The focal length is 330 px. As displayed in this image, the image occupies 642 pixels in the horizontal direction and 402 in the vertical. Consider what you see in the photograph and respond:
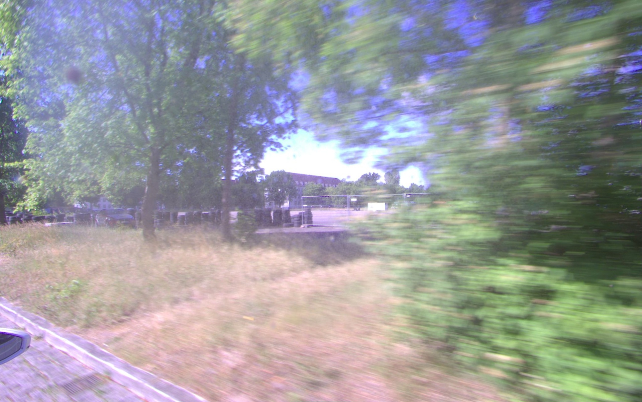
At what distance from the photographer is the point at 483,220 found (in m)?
2.79

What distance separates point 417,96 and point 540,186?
100 cm

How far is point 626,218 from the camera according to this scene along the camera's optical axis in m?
2.79

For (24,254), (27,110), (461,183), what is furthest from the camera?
(24,254)

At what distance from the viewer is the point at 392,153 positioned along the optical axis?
291 centimetres

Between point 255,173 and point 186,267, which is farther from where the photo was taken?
point 255,173

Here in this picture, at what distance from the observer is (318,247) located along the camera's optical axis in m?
7.77

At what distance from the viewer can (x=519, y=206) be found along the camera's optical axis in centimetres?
212

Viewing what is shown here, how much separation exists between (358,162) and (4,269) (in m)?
8.38

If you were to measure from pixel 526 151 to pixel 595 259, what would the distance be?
121 cm

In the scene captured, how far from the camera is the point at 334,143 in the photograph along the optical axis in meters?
2.81

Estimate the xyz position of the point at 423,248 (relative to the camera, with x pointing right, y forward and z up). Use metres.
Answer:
(0.85, 2.75, -0.33)

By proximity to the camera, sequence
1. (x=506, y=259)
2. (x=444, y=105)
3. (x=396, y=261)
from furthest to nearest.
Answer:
(x=396, y=261)
(x=506, y=259)
(x=444, y=105)

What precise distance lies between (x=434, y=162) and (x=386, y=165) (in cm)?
50

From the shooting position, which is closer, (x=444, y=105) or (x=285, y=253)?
(x=444, y=105)

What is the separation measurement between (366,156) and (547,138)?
144cm

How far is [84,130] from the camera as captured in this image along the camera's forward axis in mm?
6698

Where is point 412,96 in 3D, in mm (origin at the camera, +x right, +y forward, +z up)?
(483, 1742, 560)

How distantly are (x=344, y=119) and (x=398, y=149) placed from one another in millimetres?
633

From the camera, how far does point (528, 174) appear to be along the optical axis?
5.79ft

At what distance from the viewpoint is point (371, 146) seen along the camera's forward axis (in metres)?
3.16

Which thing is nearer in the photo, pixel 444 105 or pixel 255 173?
pixel 444 105

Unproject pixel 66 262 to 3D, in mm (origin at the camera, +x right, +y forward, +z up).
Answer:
(-5201, 6684, -1081)
